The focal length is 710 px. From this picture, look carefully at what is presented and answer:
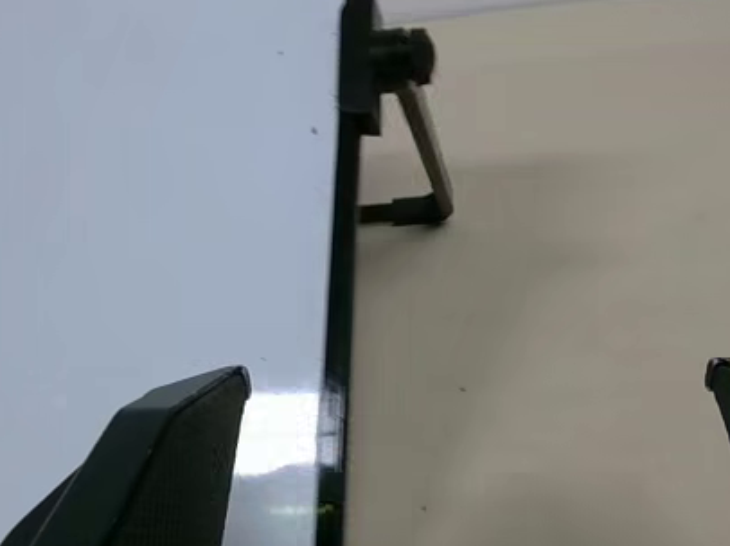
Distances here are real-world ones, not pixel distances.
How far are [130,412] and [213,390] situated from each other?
1.5cm

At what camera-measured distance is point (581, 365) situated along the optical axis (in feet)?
0.663

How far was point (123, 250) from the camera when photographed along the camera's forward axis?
17.3 cm

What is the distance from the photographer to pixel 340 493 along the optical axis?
0.459 ft

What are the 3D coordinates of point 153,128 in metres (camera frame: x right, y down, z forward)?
(-0.053, -0.036, 0.184)

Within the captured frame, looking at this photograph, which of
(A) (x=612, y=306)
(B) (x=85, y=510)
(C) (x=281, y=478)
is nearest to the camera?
(B) (x=85, y=510)

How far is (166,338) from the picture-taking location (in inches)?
6.38

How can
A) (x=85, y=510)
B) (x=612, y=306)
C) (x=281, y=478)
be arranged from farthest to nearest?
(x=612, y=306), (x=281, y=478), (x=85, y=510)

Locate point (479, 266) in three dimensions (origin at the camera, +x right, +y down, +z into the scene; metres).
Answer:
(0.041, -0.002, 0.253)

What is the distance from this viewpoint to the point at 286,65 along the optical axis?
0.184 metres

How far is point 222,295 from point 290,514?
5.2 cm

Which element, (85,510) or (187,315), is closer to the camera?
(85,510)

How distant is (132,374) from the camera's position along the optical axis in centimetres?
16.0

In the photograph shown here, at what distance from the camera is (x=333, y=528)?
13.7cm

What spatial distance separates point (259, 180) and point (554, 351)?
0.331ft

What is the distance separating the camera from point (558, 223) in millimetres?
268

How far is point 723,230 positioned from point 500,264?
8.0cm

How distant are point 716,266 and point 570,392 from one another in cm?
7.9

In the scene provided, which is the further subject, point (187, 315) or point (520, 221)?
point (520, 221)

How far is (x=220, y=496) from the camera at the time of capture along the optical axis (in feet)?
0.298

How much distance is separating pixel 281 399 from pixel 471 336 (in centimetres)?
8.7

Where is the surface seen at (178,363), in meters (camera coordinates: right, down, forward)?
(-0.041, 0.020, 0.159)
